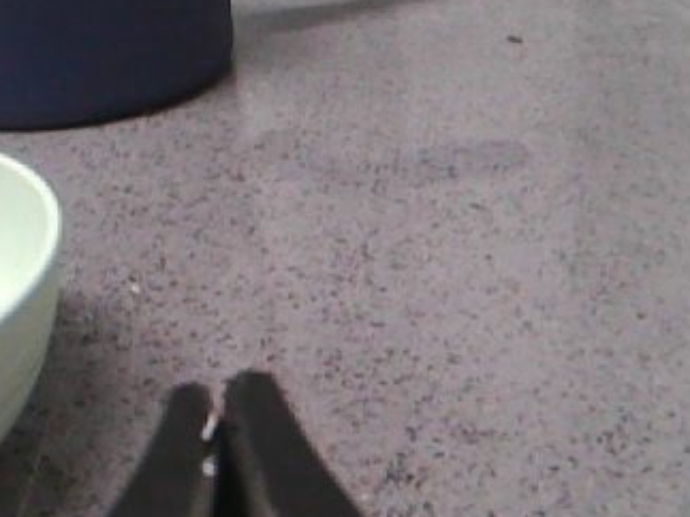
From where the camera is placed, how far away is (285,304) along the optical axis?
30.2 cm

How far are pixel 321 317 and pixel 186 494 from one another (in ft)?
0.684

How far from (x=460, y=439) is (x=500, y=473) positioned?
0.013 metres

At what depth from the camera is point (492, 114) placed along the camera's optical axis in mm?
424

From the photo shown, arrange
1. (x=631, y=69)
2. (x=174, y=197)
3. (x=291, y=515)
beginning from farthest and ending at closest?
(x=631, y=69) > (x=174, y=197) > (x=291, y=515)

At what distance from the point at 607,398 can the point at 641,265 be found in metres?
0.067

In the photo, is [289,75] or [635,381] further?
[289,75]

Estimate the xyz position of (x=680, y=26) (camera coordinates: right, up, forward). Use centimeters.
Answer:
(15.7, 11.0, 51.5)

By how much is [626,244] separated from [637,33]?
0.689 feet

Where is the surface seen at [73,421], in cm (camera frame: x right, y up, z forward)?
(-6.7, -4.0, 25.8)

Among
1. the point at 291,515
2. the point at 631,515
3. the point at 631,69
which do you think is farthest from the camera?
the point at 631,69

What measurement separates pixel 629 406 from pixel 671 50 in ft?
0.877

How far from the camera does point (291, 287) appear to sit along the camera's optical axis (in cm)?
31.0

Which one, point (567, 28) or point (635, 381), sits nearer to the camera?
point (635, 381)

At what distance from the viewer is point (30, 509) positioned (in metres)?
0.231

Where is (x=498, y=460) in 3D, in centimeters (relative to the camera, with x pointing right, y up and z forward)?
(3.4, -4.4, 24.6)

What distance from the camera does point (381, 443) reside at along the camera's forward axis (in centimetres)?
25.1

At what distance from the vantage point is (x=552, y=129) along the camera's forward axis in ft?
1.343

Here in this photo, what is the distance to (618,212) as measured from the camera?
0.349m

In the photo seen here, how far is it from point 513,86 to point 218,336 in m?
0.213

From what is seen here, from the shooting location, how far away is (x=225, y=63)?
468 millimetres

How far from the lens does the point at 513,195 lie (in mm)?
361

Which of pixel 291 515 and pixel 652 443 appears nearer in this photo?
pixel 291 515
